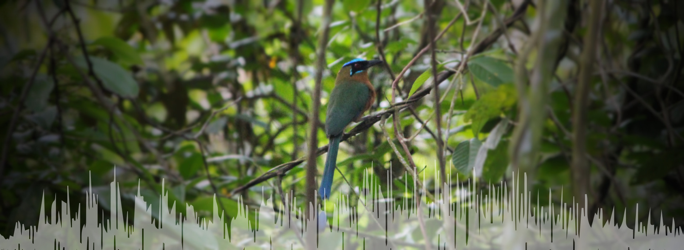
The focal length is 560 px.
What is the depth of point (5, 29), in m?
1.457
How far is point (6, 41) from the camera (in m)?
1.427
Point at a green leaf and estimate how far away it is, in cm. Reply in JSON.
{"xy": [111, 76], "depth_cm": 128.1}
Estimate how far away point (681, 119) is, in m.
1.207
